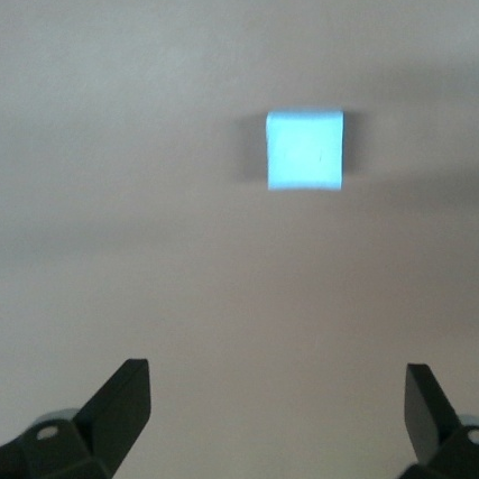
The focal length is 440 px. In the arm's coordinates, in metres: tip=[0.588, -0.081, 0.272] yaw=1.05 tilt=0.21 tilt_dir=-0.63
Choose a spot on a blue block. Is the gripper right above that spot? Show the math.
Blue block: pixel (303, 139)
Where the gripper would land: (300, 206)
Gap right in the picture ≈ 0.006 m
Gap up in the picture ≈ 0.069 m
Picture right, in the arm's axes = (cos(yaw), sin(yaw)) = (cos(1.05), sin(1.05)) = (0.498, 0.867)
Picture up, in the arm's axes = (-sin(yaw), cos(yaw)) = (-0.867, 0.498)
Move = gap right * picture right + gap up * picture up = 0.006 * (0.498, 0.867) + 0.069 * (-0.867, 0.498) = (-0.057, 0.040) m
Target = tip + move = (0.588, -0.081) + (-0.057, 0.040) = (0.531, -0.041) m
Length of the move = sqrt((-0.057)^2 + 0.040^2) = 0.070 m
Lined up (within 0.02 m)? 0.070 >= 0.02, so no
